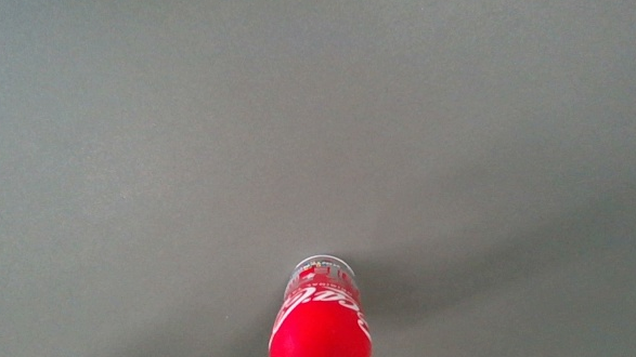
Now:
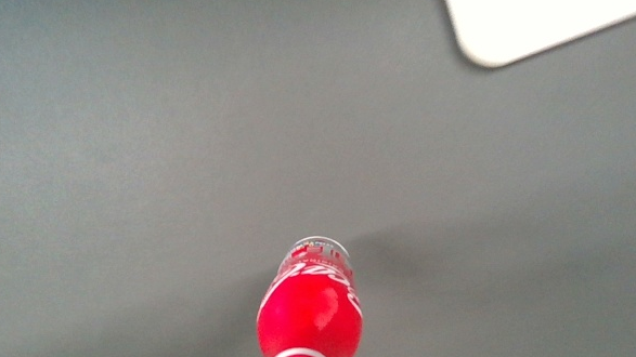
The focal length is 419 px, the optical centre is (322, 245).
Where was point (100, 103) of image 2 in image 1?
[45, 58]
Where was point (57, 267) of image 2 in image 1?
[42, 289]
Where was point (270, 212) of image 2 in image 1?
[300, 164]
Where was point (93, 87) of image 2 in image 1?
[31, 37]
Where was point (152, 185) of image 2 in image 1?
[137, 157]
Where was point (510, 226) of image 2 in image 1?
out of view
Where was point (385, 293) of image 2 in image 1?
[475, 246]
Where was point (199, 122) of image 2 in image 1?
[182, 58]
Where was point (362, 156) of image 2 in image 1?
[413, 60]
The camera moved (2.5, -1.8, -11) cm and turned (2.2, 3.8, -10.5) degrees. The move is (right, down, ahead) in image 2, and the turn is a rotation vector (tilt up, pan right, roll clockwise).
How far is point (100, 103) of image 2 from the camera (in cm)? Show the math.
In image 1: (45, 58)
Lens distortion: small
Corrected for the turn = (45, 58) rotated by (-2.2, -3.8, 10.5) degrees = (48, 18)
Disparity in y = 18 - 103 = -85 px
Pixels from centre = 18 - 245 = -227 px
Depth = (focal length × move down - pixels from centre × move ahead) / disparity = (419 × (-1.8) - (-227) × (-11)) / (-85) = (-754.2 - 2497) / (-85) = -3251.2 / (-85) = 38.2 cm
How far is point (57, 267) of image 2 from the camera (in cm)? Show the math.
In image 1: (42, 289)
Lens distortion: small
Corrected for the turn = (42, 289) rotated by (-2.2, -3.8, 10.5) degrees = (-6, 251)
Disparity in x = -6 - 57 = -63 px
Pixels from centre = -6 - 322 = -328 px
Depth = (focal length × move right - pixels from centre × move ahead) / disparity = (419 × 2.5 - (-328) × (-11)) / (-63) = (1047.5 - 3608) / (-63) = -2560.5 / (-63) = 40.6 cm
